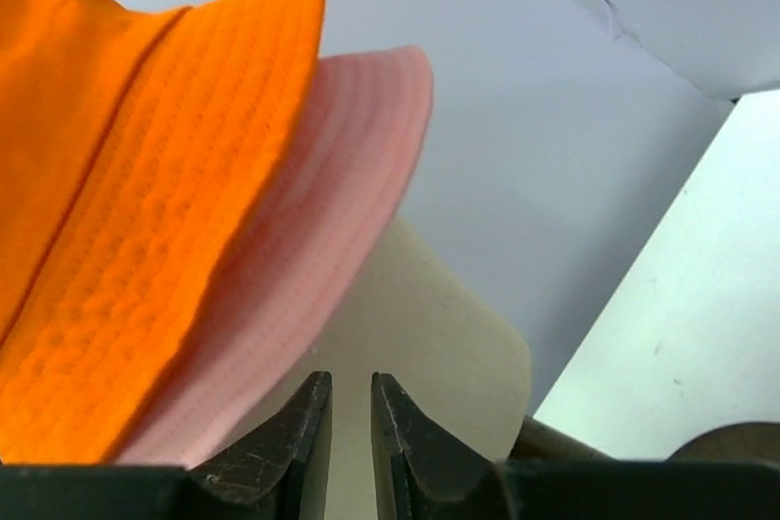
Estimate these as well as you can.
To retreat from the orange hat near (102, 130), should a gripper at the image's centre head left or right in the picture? right
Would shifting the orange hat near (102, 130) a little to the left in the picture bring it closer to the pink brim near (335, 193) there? no
